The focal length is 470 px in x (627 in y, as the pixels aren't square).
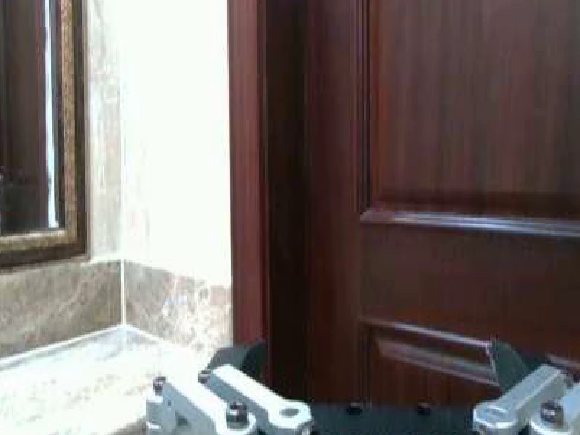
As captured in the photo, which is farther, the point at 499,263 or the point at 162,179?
the point at 162,179

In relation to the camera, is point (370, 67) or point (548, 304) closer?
point (548, 304)

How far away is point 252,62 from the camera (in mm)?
796

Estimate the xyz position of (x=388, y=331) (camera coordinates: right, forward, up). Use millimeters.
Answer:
(166, 781, -143)

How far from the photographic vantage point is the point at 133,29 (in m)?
1.065

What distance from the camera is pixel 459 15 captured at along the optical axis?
673mm

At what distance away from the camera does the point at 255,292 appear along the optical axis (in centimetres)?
82.0

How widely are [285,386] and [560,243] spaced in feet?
1.627

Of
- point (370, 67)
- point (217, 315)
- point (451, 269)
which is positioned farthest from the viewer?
point (217, 315)

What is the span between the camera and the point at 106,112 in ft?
3.563

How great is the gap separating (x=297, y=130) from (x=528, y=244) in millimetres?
422

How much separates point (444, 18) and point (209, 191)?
0.491 meters

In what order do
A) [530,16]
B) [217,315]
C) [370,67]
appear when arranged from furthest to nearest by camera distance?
[217,315], [370,67], [530,16]

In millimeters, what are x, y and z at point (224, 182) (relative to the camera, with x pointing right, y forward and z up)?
(-118, 888, 50)

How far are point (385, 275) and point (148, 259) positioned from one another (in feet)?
1.741

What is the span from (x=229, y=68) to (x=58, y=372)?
1.631ft

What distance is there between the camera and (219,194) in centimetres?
90.0

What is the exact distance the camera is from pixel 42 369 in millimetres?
900

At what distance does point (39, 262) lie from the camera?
0.981m

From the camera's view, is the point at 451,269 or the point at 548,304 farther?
the point at 451,269

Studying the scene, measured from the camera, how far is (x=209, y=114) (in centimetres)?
91.2

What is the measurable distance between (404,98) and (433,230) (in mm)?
167

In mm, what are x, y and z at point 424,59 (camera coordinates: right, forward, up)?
(212, 714, 188)
